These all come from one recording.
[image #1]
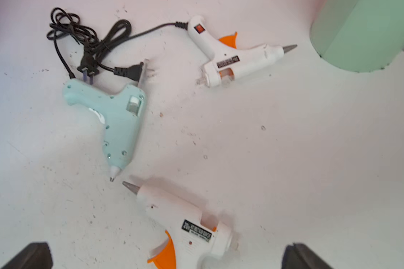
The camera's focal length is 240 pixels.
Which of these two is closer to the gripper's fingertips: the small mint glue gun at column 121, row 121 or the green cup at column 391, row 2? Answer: The small mint glue gun.
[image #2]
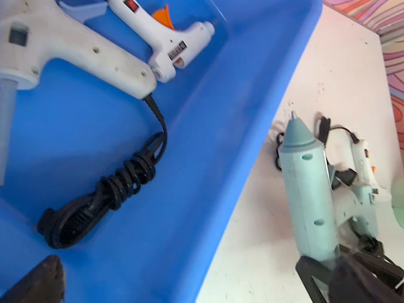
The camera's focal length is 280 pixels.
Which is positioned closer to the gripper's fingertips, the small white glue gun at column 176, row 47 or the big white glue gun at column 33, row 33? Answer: The big white glue gun.
